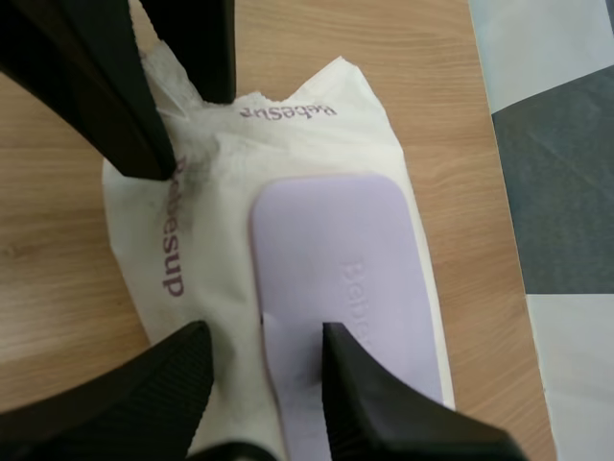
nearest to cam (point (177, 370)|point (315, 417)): Point (177, 370).
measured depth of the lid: 12.8 cm.
